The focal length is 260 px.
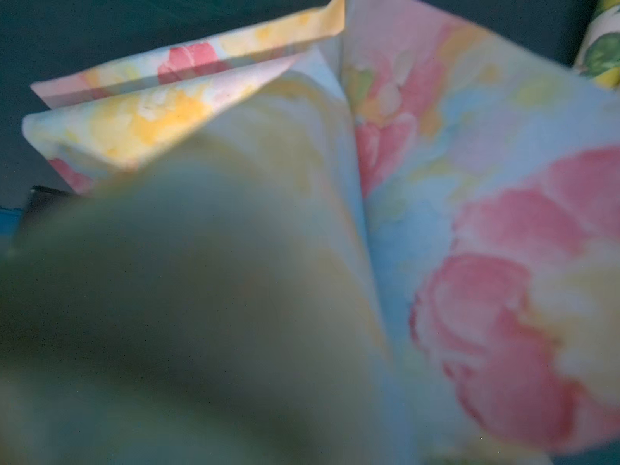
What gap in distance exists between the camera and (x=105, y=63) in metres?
0.160

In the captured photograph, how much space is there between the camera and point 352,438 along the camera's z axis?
0.197ft

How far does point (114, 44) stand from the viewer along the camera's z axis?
0.156 meters

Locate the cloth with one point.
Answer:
[482, 202]

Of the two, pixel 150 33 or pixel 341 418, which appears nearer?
pixel 341 418

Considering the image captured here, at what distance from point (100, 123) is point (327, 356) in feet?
0.613

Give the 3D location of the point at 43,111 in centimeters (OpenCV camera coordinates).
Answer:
(-16.6, -7.2, 17.5)

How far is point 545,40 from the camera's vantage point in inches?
5.25

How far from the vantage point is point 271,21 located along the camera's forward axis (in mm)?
135

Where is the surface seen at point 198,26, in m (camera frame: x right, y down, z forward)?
(-0.061, -0.108, 0.145)

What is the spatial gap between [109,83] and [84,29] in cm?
2.9

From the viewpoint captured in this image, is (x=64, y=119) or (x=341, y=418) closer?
(x=341, y=418)

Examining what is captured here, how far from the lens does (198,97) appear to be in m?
0.146

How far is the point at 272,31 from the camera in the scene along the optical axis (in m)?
0.135

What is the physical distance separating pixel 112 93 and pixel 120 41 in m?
0.028

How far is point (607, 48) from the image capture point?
124 millimetres
